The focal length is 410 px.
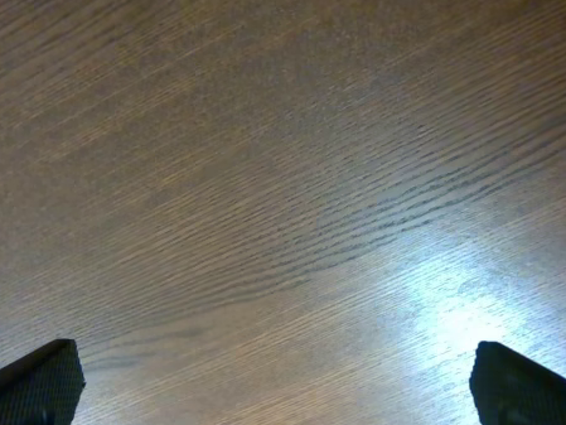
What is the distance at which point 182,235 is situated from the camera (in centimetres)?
24.2

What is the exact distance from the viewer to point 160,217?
0.780ft

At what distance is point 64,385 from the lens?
0.287ft

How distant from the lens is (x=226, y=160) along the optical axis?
230 millimetres

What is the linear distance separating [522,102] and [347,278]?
0.462 ft

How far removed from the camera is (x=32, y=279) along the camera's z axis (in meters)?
0.245

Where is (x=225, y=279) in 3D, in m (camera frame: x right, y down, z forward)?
(-0.036, 0.041, 0.253)

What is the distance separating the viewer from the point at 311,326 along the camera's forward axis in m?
0.267

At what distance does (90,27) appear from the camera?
20.4 centimetres

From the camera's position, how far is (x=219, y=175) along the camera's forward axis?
0.232 m

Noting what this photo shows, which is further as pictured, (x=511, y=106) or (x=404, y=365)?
(x=404, y=365)

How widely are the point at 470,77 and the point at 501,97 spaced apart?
0.021m

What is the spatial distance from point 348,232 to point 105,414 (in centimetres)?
20.9

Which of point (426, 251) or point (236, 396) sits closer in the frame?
point (426, 251)

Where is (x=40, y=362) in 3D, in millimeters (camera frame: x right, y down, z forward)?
(-48, 30, 79)

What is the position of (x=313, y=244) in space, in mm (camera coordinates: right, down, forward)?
(18, 19, 249)

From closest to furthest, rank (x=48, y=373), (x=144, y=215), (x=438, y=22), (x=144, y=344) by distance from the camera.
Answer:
1. (x=48, y=373)
2. (x=438, y=22)
3. (x=144, y=215)
4. (x=144, y=344)

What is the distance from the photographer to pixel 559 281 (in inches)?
10.54

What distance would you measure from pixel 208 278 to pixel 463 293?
0.163 meters

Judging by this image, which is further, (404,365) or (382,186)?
(404,365)

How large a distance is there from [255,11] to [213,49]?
0.093 feet

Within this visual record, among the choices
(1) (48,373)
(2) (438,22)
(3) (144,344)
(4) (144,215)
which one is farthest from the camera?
(3) (144,344)

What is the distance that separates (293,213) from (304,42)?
0.309ft
